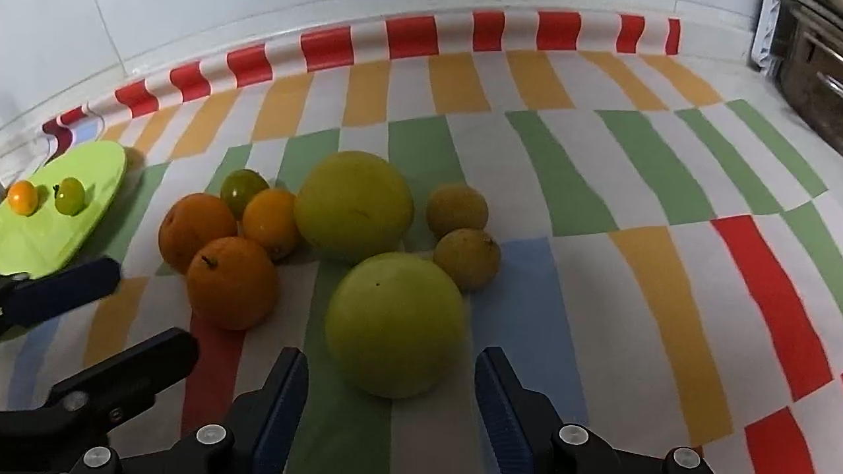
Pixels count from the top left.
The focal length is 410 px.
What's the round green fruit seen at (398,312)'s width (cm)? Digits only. 4.6
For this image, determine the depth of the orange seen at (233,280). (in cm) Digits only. 14.9
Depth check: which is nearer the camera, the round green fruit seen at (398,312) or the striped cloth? round green fruit
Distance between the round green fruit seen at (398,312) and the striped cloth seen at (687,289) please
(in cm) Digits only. 13.8
